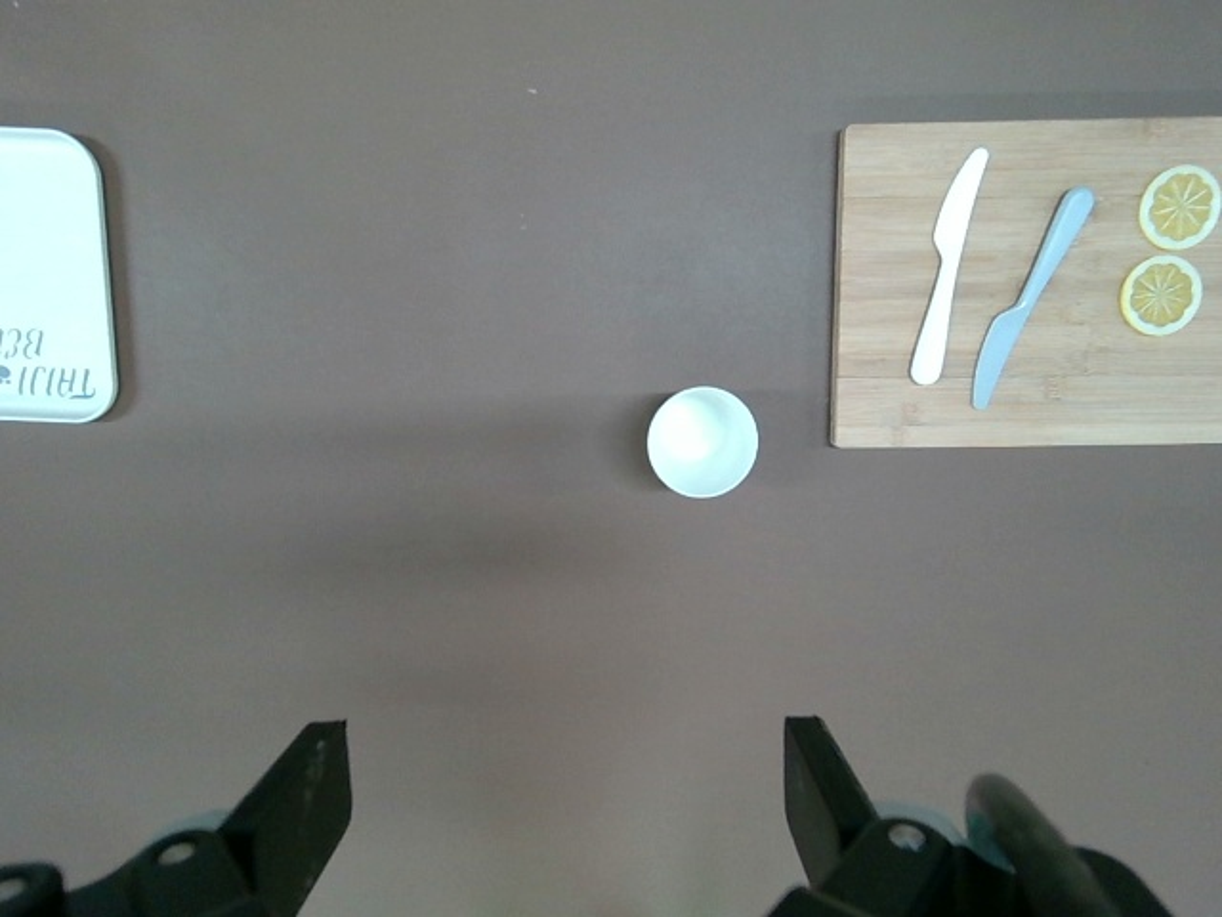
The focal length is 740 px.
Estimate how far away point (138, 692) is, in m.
0.63
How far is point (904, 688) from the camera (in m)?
0.62
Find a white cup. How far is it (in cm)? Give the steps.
Position in the image: (701, 444)
Edge pixels: (702, 386), (702, 497)
Size in the image = 497 − 386 = 111 px
Real size ≈ 8.1 cm
Depth = focal length × real size ÷ size in the image = 740 × 8.1 ÷ 111 = 54.0 cm
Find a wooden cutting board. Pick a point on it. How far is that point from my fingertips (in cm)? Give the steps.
Where the fingertips would meet: at (566, 730), depth ≈ 16.4 cm
Wooden cutting board: at (1083, 381), depth ≈ 56.6 cm
Forward = object depth − fingertip depth = 56.6 − 16.4 = 40.2 cm
Right of the fingertips ≈ 37.2 cm
Down from the fingertips ≈ -12.2 cm
Straight-line distance = √(forward² + right² + down²) = √(40.2² + 37.2² + (-12.2)²) = 56.1 cm
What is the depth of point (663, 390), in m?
0.58
